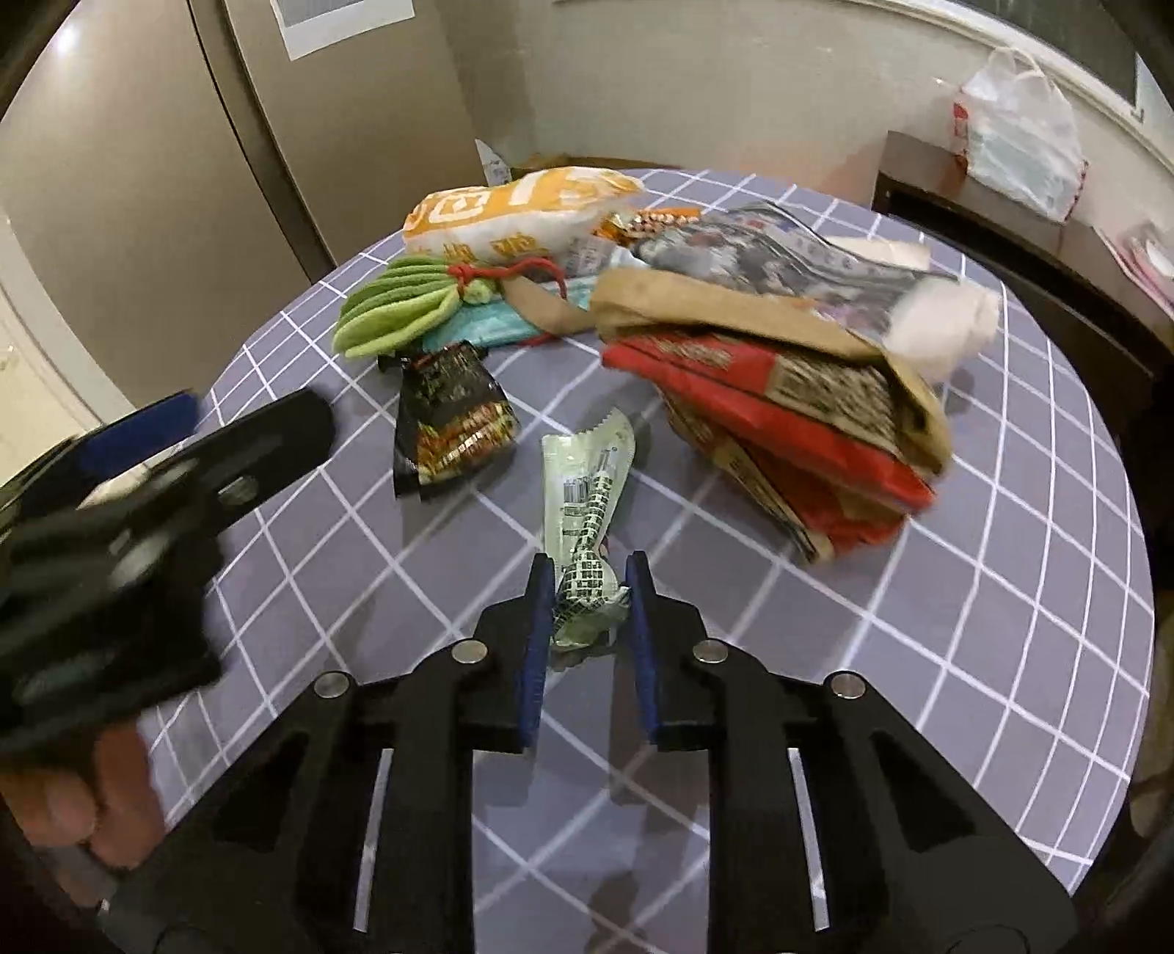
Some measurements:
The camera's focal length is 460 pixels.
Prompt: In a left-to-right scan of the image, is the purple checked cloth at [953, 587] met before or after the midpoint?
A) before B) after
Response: B

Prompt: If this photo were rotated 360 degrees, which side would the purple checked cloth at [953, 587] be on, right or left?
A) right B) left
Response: A

